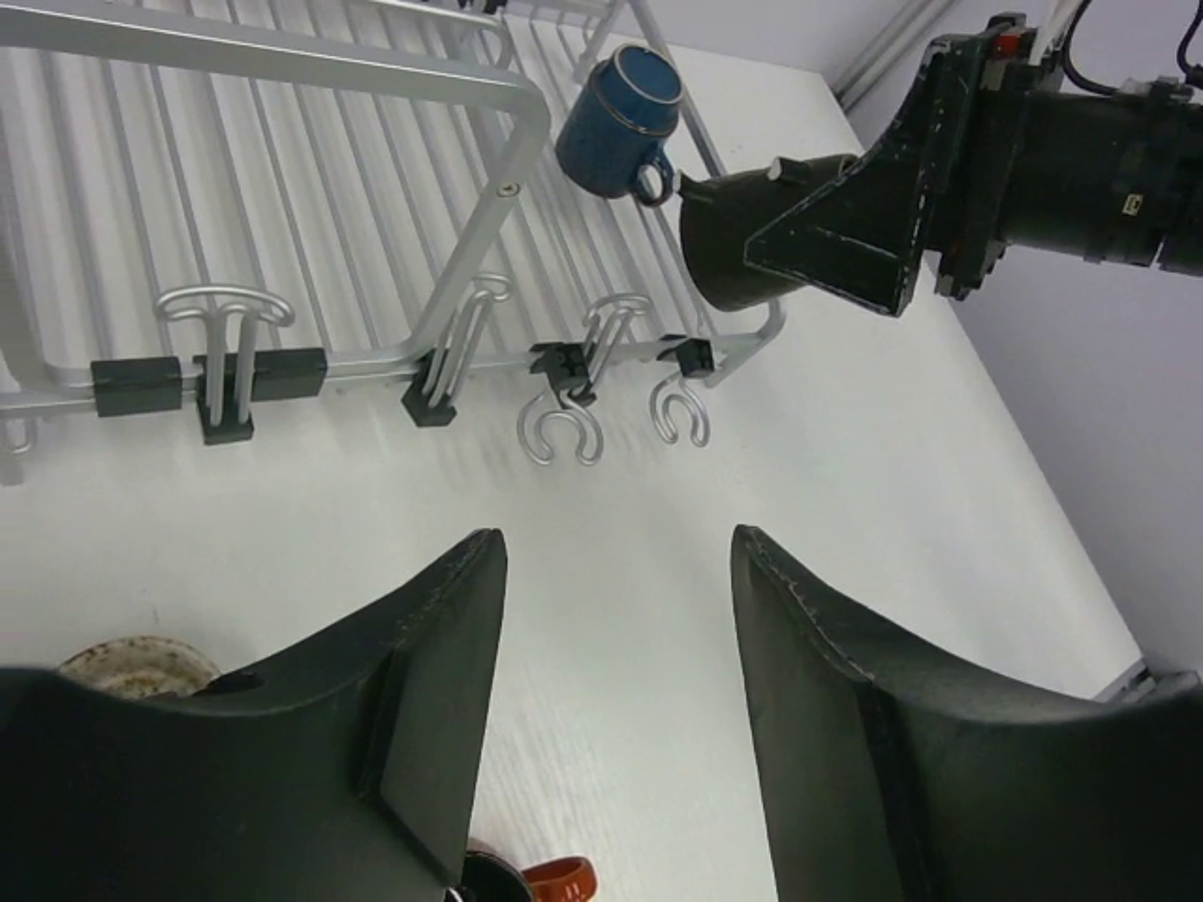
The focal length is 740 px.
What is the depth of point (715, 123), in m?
0.70
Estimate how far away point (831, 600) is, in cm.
10.2
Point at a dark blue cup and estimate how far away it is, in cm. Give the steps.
Location: (624, 113)
Edge pixels: (611, 198), (627, 45)
Apparent span = √((627 − 611)² + (198 − 45)²) = 154 px
Real span ≈ 9.4 cm
Depth = focal length × real span ÷ apparent span = 740 × 9.4 ÷ 154 = 45.2 cm
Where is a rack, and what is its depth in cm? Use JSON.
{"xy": [341, 192], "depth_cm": 46.2}
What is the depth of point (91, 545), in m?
0.32
